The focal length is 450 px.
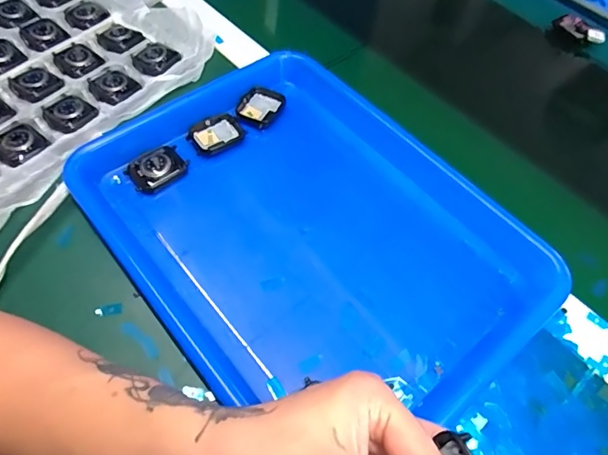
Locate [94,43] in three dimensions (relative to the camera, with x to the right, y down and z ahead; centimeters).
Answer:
(-22.0, -19.3, 46.8)

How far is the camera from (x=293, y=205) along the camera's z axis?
37.0 cm

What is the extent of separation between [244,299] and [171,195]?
11.4 centimetres

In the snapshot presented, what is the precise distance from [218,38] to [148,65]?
0.086m

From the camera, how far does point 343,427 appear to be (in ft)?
0.631

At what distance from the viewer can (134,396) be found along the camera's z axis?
21.8 cm

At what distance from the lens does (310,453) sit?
0.599 feet

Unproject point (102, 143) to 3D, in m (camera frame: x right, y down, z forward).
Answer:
(-0.167, -0.069, 0.368)

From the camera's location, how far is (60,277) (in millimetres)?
329

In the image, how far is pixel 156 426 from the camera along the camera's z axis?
0.667 feet

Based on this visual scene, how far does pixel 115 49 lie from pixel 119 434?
1.284 feet

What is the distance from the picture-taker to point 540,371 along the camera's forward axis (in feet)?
1.022

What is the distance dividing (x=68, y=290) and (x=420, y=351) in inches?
10.12

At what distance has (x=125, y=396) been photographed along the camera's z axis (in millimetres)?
218

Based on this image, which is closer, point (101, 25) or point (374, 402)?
point (374, 402)

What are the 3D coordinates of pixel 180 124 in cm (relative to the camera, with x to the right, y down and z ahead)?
(-11.0, -9.2, 39.8)

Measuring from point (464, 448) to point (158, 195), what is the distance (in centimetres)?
28.7

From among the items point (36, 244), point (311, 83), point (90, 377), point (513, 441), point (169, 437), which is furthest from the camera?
point (311, 83)

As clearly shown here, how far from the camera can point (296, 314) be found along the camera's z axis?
32.4 centimetres

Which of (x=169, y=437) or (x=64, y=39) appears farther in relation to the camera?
(x=64, y=39)

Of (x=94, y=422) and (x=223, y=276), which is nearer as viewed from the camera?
(x=94, y=422)

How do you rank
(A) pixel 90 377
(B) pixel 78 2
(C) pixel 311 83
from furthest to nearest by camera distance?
1. (B) pixel 78 2
2. (C) pixel 311 83
3. (A) pixel 90 377

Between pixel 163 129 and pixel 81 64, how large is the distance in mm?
131
